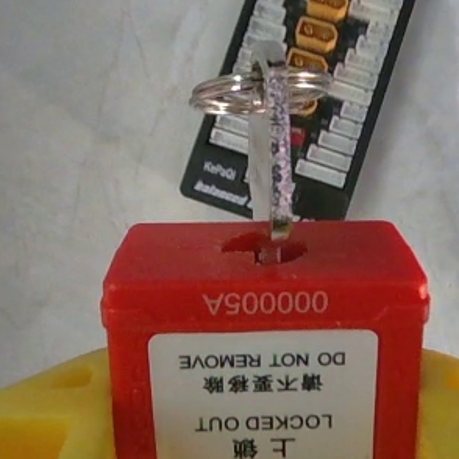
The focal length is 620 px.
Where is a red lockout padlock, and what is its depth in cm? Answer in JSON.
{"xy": [266, 380], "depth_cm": 7.1}
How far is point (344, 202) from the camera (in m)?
0.245
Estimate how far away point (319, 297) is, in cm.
6.9
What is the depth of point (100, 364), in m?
0.085
